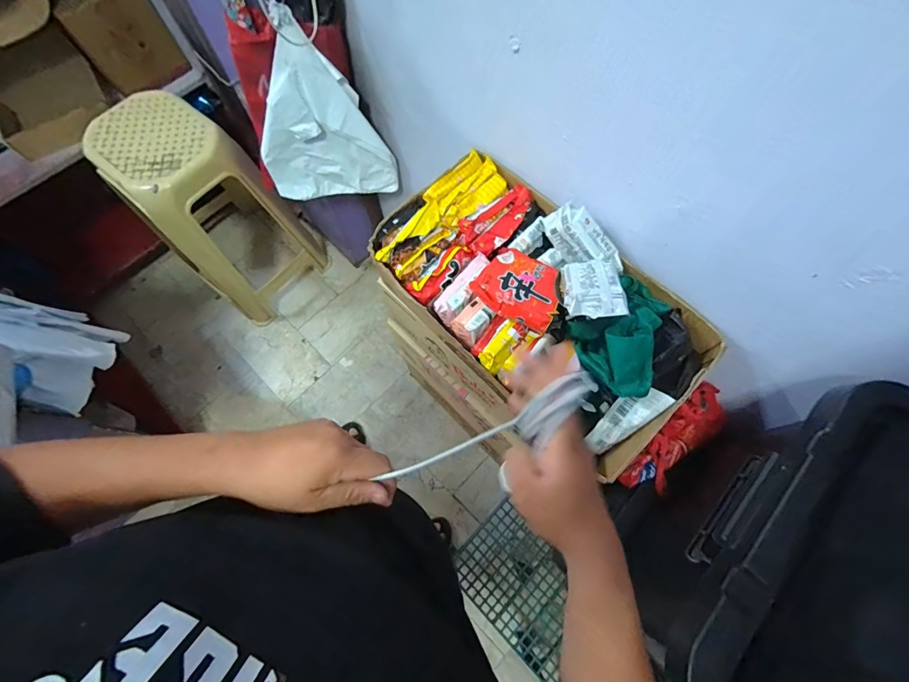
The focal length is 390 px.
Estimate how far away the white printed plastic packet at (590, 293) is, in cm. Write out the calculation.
Opposite edges: (562, 296), (626, 296)
True size: about 9.2 cm
Size in the image = 626 - 562 = 64 px
Depth = focal length * true size / size in the image = 390 * 9.2 / 64 = 56.1 cm
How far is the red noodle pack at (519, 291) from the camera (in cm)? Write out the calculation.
Opposite edges: (478, 275), (557, 312)
True size: about 13.8 cm
Size in the image = sqrt((557 - 478)^2 + (312 - 275)^2) = 87 px
Depth = focal length * true size / size in the image = 390 * 13.8 / 87 = 61.9 cm
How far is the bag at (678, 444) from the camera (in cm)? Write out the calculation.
Opposite edges: (717, 389), (627, 487)
True size: about 23.7 cm
Size in the image = sqrt((717 - 627)^2 + (487 - 389)^2) = 133 px
Depth = focal length * true size / size in the image = 390 * 23.7 / 133 = 69.5 cm
